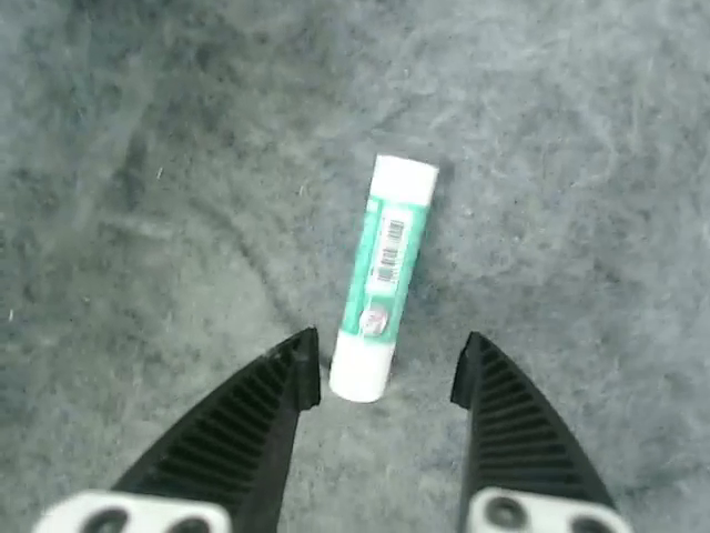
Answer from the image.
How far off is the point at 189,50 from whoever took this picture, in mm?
Approximately 170 millimetres.
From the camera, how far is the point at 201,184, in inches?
I'd say 7 inches.
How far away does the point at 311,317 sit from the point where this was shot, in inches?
The depth is 7 inches.
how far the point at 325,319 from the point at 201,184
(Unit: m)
Around 0.06 metres.
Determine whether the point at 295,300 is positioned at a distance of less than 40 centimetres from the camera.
Yes
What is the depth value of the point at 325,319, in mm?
It's roughly 183 millimetres from the lens.
